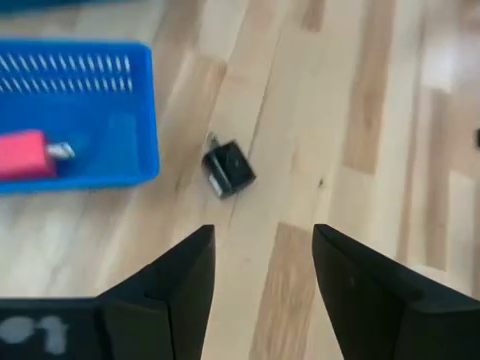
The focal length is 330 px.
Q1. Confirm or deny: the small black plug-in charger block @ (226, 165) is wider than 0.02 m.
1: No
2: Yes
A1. 2

